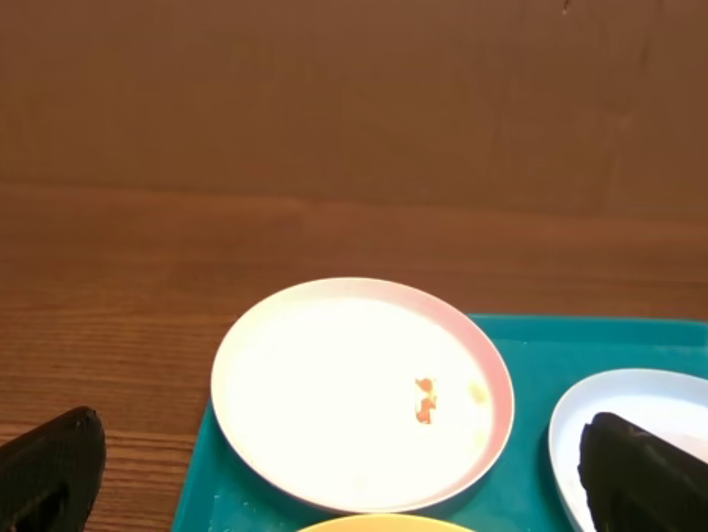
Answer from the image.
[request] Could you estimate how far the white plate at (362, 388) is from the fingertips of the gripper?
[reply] 23.7 cm
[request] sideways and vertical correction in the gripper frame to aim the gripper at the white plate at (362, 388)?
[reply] 1.2 cm to the right, 14.8 cm down
